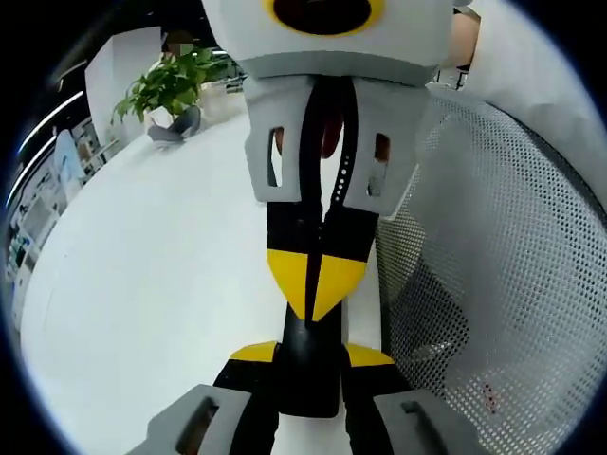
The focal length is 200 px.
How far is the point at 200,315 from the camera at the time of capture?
139 millimetres

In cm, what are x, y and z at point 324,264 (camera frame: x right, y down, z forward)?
(0.6, 1.0, 10.3)

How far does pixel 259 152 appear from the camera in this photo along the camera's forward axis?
8.6 centimetres

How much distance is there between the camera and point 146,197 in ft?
0.825

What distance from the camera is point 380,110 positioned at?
0.224 ft

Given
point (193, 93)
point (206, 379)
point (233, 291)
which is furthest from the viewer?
point (193, 93)

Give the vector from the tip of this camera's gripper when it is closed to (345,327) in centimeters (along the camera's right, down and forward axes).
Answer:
(2.7, 1.3, 1.8)

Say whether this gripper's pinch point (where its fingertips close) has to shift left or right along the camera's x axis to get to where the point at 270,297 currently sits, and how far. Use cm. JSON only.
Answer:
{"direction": "left", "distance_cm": 3.1}

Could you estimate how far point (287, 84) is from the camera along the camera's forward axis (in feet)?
0.222

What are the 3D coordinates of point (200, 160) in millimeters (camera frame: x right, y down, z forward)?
(-216, -160, 314)

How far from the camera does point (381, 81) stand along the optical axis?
0.060 m

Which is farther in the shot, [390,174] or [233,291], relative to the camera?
[233,291]

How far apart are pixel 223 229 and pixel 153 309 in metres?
0.113

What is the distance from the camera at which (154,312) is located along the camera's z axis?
13.5cm

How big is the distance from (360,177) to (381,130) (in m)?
0.024

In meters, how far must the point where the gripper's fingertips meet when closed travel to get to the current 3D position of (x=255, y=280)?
0.063

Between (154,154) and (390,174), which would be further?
(154,154)

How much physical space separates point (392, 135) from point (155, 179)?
41.7 cm

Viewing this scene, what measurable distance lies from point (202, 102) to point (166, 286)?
55.7 centimetres

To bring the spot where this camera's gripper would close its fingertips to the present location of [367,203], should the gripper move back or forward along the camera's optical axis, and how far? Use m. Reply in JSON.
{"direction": "back", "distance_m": 0.035}

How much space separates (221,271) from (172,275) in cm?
5.8

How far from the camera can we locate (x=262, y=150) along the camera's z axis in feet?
0.279

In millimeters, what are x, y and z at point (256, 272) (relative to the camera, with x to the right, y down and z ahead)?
(-49, 24, 167)

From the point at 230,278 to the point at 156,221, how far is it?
16.5 cm

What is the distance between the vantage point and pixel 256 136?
8.2cm

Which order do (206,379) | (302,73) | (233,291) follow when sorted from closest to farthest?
(302,73)
(206,379)
(233,291)

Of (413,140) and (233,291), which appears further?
(233,291)
